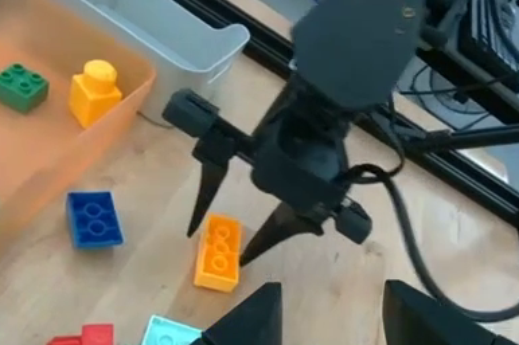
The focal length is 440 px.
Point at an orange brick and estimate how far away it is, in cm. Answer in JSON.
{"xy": [215, 274], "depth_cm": 35.7}
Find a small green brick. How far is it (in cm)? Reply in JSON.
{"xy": [19, 86], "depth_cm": 36.2}
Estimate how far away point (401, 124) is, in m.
0.663
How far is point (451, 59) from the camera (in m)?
0.852
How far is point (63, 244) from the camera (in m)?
0.327
